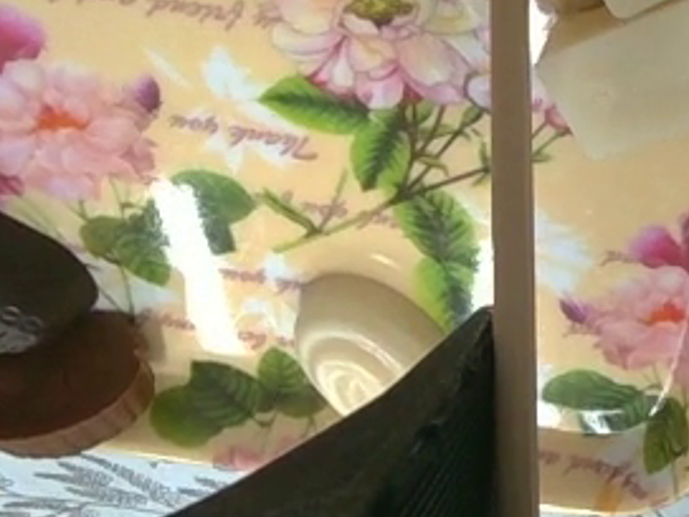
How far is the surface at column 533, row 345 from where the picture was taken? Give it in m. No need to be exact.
That's 0.13 m.

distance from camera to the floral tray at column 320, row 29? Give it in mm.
Roughly 189 mm.

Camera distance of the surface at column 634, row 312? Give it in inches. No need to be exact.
Maybe 8 in.

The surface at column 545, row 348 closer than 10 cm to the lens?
No

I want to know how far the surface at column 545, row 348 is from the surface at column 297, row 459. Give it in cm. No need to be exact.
Roughly 14 cm.

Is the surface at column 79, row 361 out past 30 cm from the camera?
No

